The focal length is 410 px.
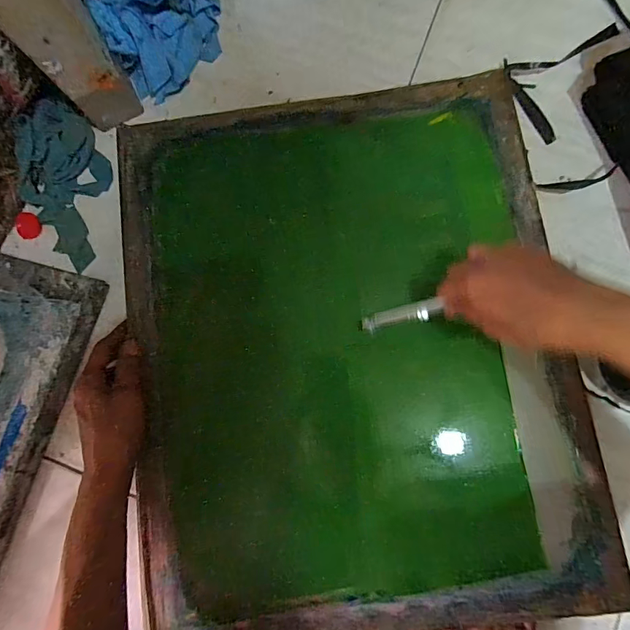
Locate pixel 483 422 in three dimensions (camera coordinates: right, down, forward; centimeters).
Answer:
(16.8, 10.6, 42.8)

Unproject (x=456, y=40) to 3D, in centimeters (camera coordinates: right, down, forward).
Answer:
(17.8, -34.9, 51.3)

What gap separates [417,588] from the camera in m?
0.40

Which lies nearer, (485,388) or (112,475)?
(112,475)

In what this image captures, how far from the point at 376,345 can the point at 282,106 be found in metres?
0.29

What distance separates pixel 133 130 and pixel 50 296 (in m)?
0.21

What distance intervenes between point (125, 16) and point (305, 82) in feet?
0.73

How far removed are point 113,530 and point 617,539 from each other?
0.45 meters

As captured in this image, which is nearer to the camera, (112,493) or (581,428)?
(112,493)

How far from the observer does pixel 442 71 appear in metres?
0.51

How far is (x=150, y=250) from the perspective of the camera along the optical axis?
0.45 metres

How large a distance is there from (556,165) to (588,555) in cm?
41.2

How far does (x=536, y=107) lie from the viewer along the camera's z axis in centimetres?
49.5

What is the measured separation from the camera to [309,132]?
467 millimetres

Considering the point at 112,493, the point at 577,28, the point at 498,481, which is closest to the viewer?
the point at 112,493

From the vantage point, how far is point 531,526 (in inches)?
16.06

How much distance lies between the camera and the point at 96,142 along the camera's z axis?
1.628ft

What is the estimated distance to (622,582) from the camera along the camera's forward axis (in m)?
0.39

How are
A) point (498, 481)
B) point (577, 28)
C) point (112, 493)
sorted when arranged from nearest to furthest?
point (112, 493) → point (498, 481) → point (577, 28)

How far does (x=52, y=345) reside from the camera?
443 mm

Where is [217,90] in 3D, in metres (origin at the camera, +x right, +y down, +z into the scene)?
(-0.125, -0.287, 0.506)

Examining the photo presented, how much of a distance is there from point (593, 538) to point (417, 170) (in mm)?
400
